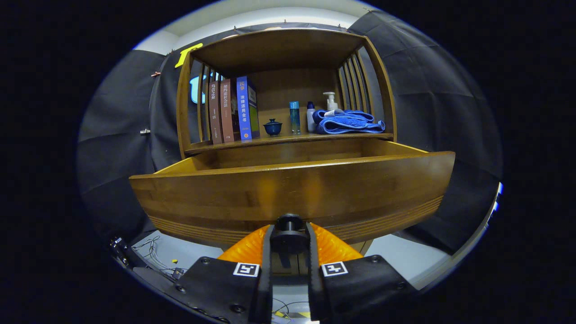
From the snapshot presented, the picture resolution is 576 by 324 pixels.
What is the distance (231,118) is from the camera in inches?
17.61

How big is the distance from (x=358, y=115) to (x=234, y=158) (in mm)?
374

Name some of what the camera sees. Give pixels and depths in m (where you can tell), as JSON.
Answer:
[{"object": "wooden cabinet", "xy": [283, 49]}, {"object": "wooden drawer", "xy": [292, 188], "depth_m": 0.136}, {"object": "white pump bottle", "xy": [331, 99], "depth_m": 0.506}, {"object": "dark round knob", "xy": [289, 224]}, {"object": "slim clear blue bottle", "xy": [294, 116]}, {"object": "folded blue towel", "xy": [348, 122], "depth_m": 0.328}]

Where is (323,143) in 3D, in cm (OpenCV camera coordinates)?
(8.5, -7.6, 39.1)

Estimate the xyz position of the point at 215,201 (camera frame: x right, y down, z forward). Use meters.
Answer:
(-0.081, 0.040, 0.137)

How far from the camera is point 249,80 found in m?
0.443

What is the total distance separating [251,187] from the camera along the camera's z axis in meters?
0.134

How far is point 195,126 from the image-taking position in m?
0.889

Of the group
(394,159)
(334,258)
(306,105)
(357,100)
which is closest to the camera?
(334,258)

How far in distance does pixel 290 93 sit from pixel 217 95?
0.322 m

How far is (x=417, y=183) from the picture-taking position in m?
0.134

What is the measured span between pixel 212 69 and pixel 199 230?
618 mm

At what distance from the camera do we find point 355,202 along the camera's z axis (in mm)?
141

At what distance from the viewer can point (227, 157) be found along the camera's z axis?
402 millimetres

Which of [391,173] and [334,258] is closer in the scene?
[334,258]

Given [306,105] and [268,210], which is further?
[306,105]

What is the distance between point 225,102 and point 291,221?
0.485 meters

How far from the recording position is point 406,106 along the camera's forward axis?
60.4cm
